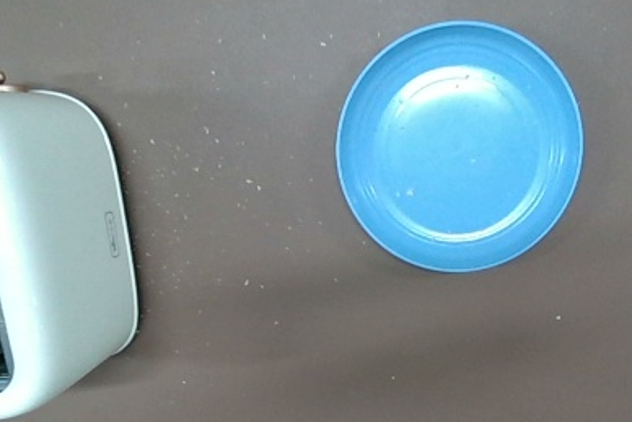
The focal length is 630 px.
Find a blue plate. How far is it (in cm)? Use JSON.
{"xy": [460, 147], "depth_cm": 52.5}
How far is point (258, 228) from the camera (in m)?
0.556
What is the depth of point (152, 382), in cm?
59.9
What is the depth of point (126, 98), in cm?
52.7
